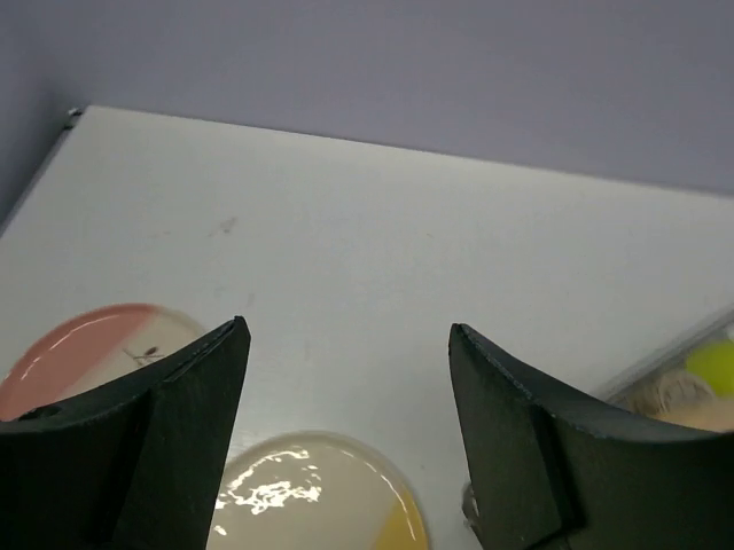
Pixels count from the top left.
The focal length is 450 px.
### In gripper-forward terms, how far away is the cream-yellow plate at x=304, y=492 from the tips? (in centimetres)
2.5

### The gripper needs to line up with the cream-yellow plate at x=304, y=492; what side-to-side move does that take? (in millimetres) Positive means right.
-49

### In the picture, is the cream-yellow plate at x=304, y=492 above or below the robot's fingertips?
below

